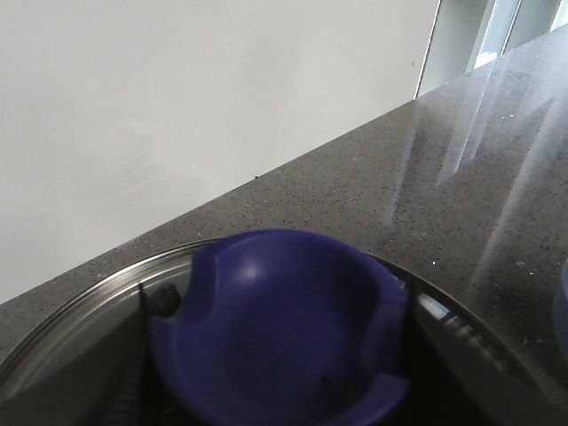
**Length of the straight line joining point (445, 376) and point (543, 102) in cm? Leave out the unit.**
76

**Please report the distance between the lens and point (98, 43). I need it in cm. Leave out the unit.**
30

**What's the z-distance of point (554, 347) from the camera in cm? Leave out the unit.**
33

**Assess if point (516, 70) is at a larger distance from the camera than point (543, 102).**
yes

**Give me the range from the camera to point (506, 76). I need it in cm. Leave out the unit.**
79

**Need depth of point (408, 131) from the camera. I need it in cm. Leave out the unit.**
60

